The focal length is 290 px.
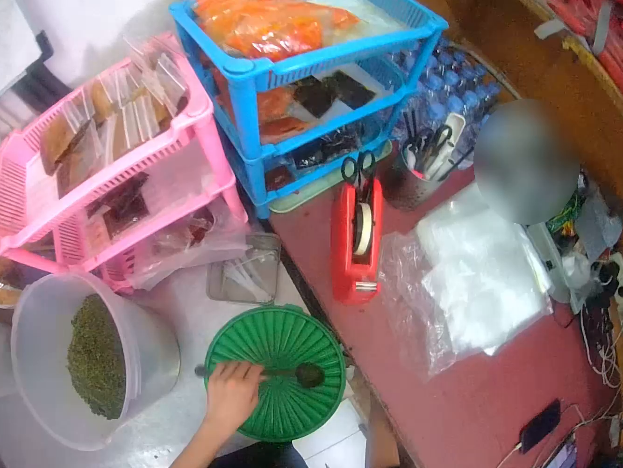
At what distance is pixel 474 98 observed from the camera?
51.9 centimetres

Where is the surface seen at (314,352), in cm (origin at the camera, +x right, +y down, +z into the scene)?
(0.7, 20.5, 47.0)

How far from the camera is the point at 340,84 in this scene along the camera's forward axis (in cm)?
43.7

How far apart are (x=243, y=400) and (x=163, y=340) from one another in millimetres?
224

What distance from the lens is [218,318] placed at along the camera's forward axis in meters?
0.480

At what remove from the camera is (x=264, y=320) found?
48.4 centimetres

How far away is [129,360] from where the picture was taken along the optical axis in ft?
0.815

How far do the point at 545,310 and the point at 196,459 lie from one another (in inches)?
28.71

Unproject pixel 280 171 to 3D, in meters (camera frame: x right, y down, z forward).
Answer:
(-0.055, -0.116, 0.519)

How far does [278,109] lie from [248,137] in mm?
135

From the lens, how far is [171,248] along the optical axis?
0.416m

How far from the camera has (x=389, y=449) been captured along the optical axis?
401 millimetres

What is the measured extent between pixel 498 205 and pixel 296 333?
0.510 meters

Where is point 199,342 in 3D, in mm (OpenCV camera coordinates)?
(-203, 198, 468)

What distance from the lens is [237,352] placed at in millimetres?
466

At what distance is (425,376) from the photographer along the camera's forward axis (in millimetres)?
441
